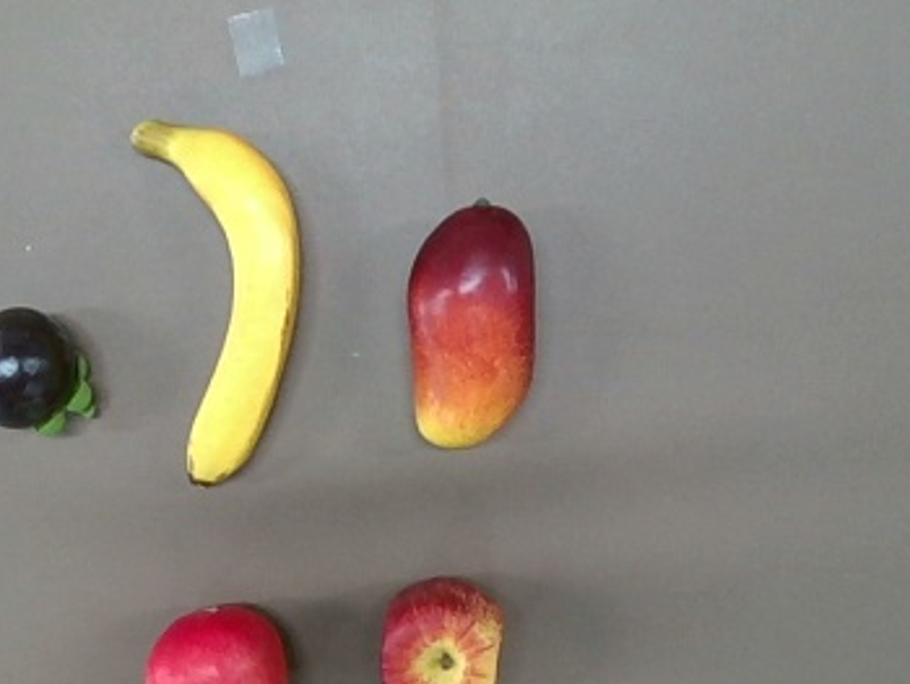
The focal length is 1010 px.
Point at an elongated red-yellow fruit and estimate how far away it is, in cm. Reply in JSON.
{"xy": [477, 269], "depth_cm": 47.6}
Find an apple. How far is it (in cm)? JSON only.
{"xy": [440, 641], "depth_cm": 51.5}
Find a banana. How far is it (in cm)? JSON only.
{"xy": [240, 185], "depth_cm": 50.2}
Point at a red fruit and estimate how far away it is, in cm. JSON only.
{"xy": [217, 672], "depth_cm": 52.3}
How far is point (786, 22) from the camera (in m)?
0.49
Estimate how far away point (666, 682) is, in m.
0.57
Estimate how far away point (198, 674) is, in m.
0.52
